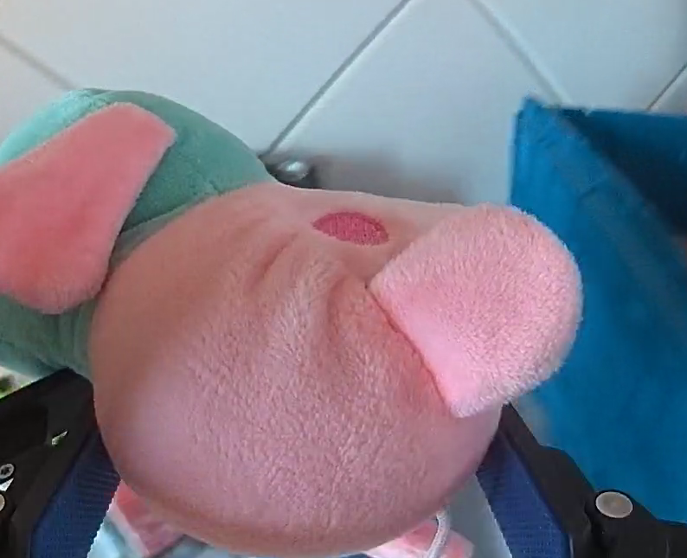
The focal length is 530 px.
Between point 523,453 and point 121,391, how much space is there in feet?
0.248

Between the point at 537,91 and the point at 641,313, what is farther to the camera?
the point at 537,91

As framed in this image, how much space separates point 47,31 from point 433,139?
1.716ft

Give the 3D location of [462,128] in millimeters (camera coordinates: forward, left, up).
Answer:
(696, -164, 202)

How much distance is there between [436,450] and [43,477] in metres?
0.067

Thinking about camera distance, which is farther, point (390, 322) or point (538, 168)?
point (538, 168)

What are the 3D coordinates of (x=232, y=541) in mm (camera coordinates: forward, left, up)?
(90, 20, -50)

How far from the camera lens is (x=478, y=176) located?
2.433ft

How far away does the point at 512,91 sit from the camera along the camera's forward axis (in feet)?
2.215

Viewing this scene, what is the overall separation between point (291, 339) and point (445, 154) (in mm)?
670

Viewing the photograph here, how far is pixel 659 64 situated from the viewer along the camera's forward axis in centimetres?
67.1

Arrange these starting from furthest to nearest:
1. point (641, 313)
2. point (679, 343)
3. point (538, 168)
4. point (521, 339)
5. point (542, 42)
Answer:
1. point (542, 42)
2. point (538, 168)
3. point (641, 313)
4. point (679, 343)
5. point (521, 339)

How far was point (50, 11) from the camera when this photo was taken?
0.516m

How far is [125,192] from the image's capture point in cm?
9.8

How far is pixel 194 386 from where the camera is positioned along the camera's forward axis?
86mm

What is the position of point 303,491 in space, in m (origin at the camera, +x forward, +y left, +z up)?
(0.085, 0.006, -0.036)

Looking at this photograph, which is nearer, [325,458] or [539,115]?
[325,458]

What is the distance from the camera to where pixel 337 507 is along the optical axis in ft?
0.281

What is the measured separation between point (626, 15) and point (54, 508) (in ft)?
2.696

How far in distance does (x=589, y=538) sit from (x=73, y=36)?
681mm

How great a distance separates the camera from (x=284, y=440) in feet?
0.278

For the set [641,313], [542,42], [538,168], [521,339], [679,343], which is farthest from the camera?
[542,42]

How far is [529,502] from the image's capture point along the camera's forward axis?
8.6cm
